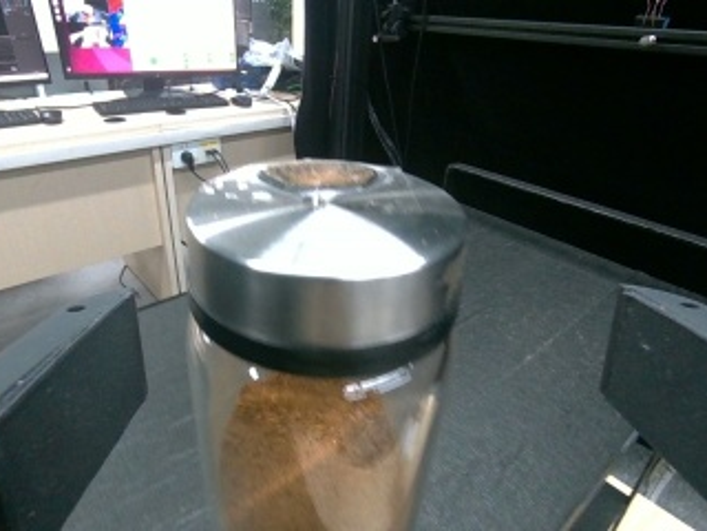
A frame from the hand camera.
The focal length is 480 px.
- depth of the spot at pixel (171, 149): 1.575 m
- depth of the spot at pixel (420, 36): 1.333 m
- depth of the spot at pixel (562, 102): 1.132 m
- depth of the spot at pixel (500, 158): 1.285 m
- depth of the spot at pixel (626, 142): 1.061 m
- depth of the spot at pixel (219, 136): 1.666 m
